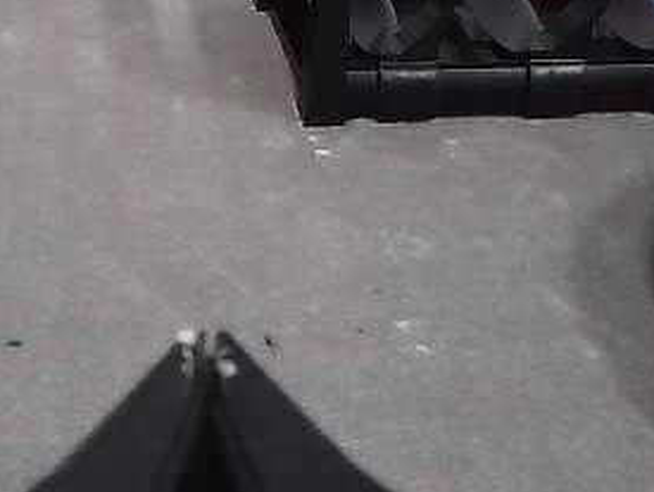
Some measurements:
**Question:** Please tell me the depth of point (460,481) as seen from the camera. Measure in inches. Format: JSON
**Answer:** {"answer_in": 11.1}

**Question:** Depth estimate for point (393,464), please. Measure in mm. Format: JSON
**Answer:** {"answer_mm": 282}

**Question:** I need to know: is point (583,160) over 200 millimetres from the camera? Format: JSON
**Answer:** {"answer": true}

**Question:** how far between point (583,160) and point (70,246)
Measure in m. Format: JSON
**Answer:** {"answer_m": 0.194}

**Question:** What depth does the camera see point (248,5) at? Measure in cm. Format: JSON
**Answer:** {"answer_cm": 49.0}

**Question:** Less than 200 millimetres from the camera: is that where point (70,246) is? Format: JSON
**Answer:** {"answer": false}

